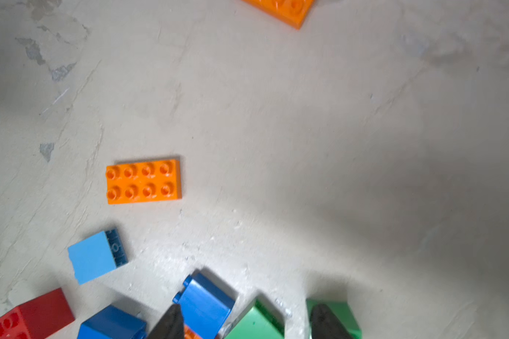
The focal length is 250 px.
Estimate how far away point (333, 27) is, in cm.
20.0
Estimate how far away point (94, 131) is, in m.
0.231
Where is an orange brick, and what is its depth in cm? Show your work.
Position in the image: (143, 182)
Endpoints: (141, 162), (145, 201)
Size in the image = √((145 − 141)² + (201 − 162)²) = 39 px
Actual size ≈ 3.1 cm
Depth = focal length × actual size / size in the image = 250 × 3.1 / 39 = 19.9 cm
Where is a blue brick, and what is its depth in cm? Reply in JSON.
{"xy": [113, 332], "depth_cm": 19.3}
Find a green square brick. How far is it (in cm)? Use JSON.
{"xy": [256, 335], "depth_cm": 18.5}
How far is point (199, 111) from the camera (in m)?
0.215
